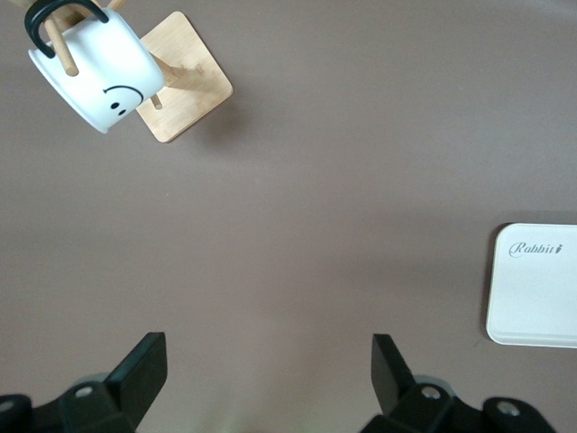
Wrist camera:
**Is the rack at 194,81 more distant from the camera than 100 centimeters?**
no

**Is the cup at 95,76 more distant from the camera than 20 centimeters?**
yes

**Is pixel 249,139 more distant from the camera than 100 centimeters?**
no

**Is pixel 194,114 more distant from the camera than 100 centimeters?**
no

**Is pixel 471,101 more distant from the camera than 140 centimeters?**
no

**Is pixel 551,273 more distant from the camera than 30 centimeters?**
yes

